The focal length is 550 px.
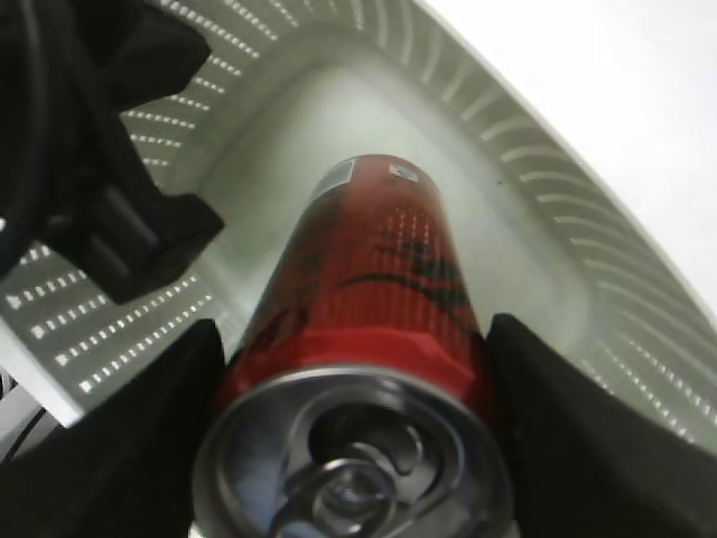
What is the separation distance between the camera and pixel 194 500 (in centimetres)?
9.6

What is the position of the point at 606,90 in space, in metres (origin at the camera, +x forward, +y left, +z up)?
(0.268, -0.119, 0.076)

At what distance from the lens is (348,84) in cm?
26.1

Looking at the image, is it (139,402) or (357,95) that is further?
(357,95)

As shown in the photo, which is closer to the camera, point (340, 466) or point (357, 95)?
point (340, 466)

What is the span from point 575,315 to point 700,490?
0.232m

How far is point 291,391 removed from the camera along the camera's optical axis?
0.282 ft

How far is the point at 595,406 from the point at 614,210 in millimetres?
198

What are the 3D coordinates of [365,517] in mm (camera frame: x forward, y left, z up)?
(89, -1, -43)

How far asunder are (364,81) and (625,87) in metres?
0.126

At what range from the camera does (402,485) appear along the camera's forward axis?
9.1 centimetres

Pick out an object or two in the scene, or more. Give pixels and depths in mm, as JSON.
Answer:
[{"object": "can", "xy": [369, 336], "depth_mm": 91}, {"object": "basket floor", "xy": [503, 237], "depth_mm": 278}]

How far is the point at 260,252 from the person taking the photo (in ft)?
0.937

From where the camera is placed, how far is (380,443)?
0.090 m

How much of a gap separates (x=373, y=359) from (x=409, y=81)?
19.7 cm

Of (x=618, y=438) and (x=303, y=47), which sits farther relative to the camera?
(x=303, y=47)

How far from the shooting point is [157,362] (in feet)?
0.319

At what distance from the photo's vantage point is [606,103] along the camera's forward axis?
0.882 feet
